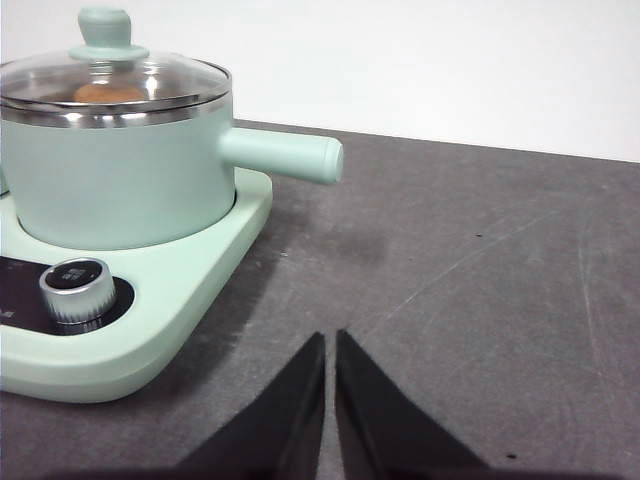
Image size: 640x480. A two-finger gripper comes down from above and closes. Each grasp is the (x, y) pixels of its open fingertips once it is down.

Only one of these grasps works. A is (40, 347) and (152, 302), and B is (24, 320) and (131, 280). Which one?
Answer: B

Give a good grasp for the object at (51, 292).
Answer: [[21, 313], [135, 283]]

